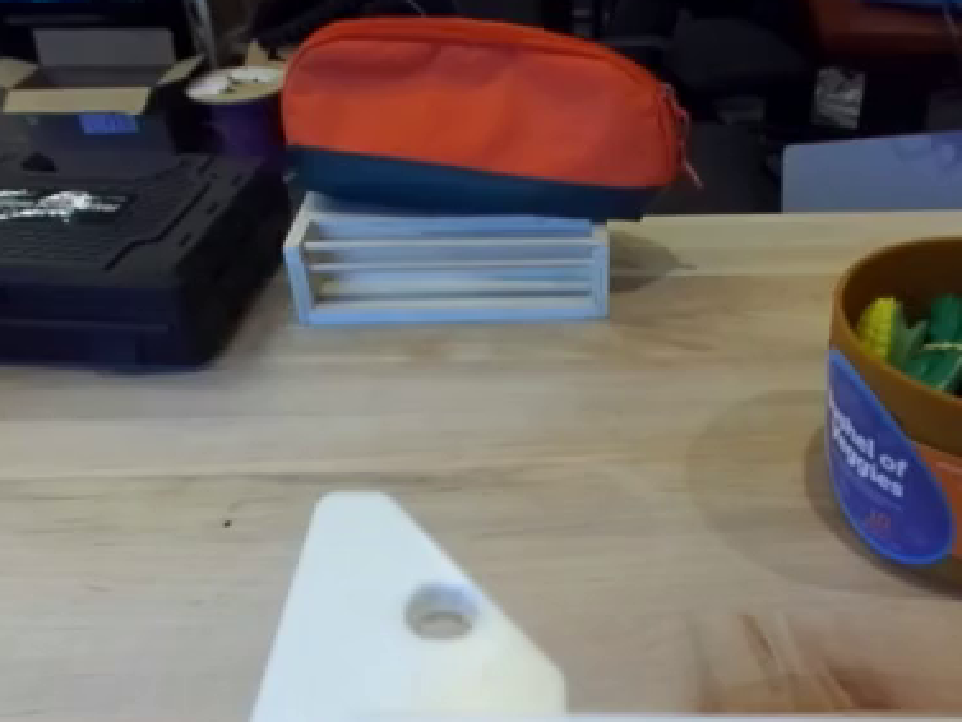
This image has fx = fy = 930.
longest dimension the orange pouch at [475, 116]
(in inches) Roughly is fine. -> about 9 in
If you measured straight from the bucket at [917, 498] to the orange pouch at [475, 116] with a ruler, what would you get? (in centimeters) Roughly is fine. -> about 32 cm
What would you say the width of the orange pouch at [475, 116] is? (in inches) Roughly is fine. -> about 4 in
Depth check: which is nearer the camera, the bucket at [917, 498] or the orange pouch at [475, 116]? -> the bucket
